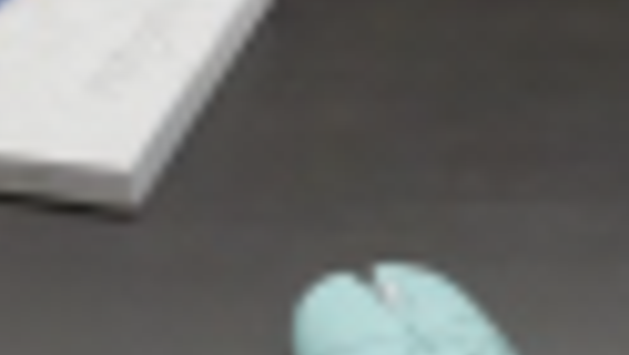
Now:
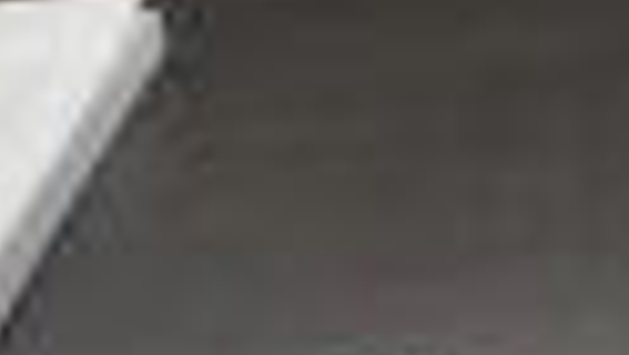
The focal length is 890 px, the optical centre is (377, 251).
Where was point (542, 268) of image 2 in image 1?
[583, 172]
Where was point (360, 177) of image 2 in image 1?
[441, 102]
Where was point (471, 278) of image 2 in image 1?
[531, 173]
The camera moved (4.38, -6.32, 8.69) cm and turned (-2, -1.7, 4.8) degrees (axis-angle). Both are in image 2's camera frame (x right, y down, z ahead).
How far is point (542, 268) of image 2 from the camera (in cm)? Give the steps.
Same point in image 1: (583, 172)
Lens distortion: small
Corrected for the turn = (583, 172) rotated by (2, 1.7, -4.8) degrees = (603, 122)
Parallax in y = 122 - 268 = -146 px
Pixels from centre = 122 - 251 = -129 px
Depth = (focal length × move down - pixels from centre × move ahead) / parallax = (890 × (-6.32) - (-129) × 8.69) / (-146) = (-5624.8 - (-1121.01)) / (-146) = -4503.79 / (-146) = 30.8 cm
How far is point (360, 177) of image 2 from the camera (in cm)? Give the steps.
Same point in image 1: (441, 102)
Lens distortion: small
Corrected for the turn = (441, 102) rotated by (2, 1.7, -4.8) degrees = (454, 63)
Parallax in y = 63 - 177 = -114 px
Pixels from centre = 63 - 251 = -188 px
Depth = (focal length × move down - pixels from centre × move ahead) / parallax = (890 × (-6.32) - (-188) × 8.69) / (-114) = (-5624.8 - (-1633.72)) / (-114) = -3991.08 / (-114) = 35.0 cm
